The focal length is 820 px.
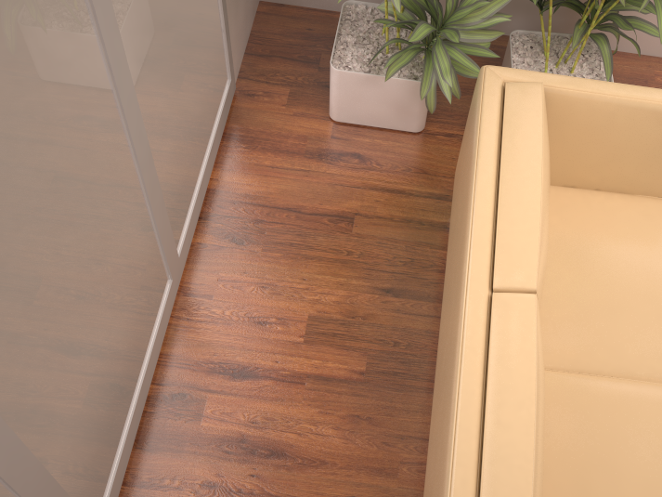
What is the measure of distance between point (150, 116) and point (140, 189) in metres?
0.22

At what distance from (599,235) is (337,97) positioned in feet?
4.21

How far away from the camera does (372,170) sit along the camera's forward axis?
138 inches

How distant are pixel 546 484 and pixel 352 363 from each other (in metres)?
0.90

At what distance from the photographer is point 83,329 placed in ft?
7.26

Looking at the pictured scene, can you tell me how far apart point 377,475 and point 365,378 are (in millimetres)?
366

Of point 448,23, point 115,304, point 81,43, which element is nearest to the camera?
point 81,43

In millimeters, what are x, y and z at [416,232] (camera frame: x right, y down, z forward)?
(348, -64, 3329)

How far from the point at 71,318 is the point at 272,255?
1.22 meters

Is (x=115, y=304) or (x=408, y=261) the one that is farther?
(x=408, y=261)

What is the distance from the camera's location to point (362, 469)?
2769mm

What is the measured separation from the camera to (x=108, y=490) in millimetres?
2595

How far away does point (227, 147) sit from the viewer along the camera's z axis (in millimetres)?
3557

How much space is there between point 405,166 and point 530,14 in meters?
1.02

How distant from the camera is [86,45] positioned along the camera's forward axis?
2.03 metres

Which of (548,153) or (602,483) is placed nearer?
(602,483)

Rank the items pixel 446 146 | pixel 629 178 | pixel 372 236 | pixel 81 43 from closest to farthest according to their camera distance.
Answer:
1. pixel 81 43
2. pixel 629 178
3. pixel 372 236
4. pixel 446 146

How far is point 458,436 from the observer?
201cm

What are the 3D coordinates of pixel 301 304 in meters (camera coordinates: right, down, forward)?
(-0.11, 0.21, 3.13)

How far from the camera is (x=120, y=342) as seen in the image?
8.34 ft

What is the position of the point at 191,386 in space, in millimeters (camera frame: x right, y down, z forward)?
(-497, 495, 2935)

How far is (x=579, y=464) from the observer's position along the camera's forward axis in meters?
2.36

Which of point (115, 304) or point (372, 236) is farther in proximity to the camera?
point (372, 236)
